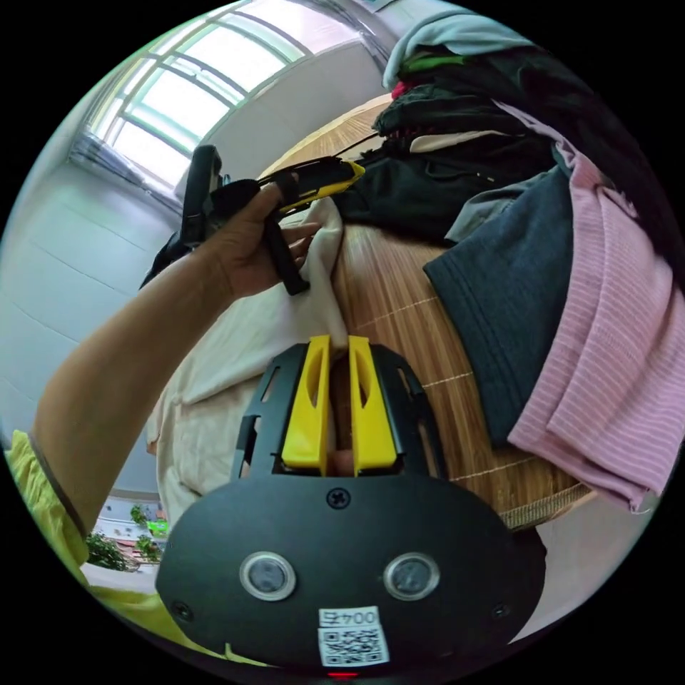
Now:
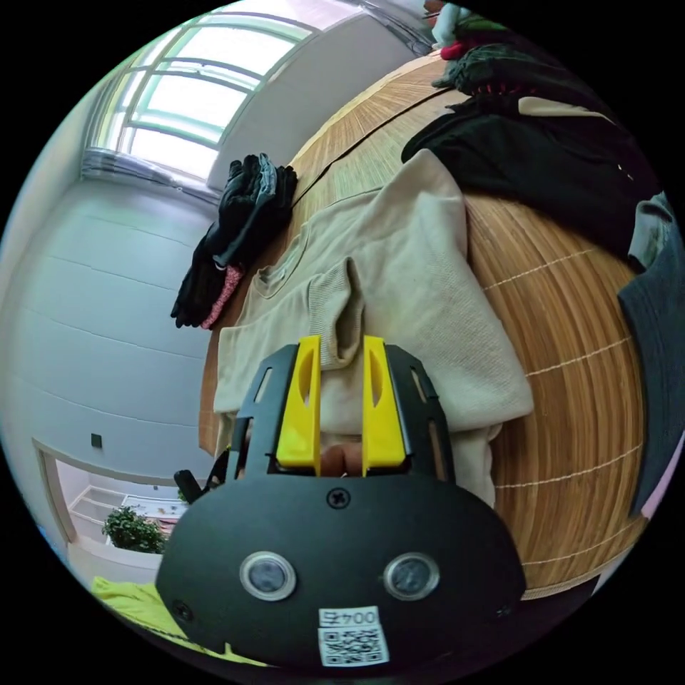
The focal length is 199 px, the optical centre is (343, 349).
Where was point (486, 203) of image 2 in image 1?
[356, 229]
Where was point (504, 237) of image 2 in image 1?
[358, 253]
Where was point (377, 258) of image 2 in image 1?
hidden
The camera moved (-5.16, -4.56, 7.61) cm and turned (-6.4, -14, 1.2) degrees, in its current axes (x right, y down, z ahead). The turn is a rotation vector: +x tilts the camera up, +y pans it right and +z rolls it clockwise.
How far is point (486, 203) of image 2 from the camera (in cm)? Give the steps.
Match in image 1: (356, 229)
Lens distortion: too large to triangulate
Estimated depth: about 10.7 cm
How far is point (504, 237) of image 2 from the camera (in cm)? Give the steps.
Match in image 1: (358, 253)
Lens distortion: too large to triangulate
Estimated depth: about 9.7 cm
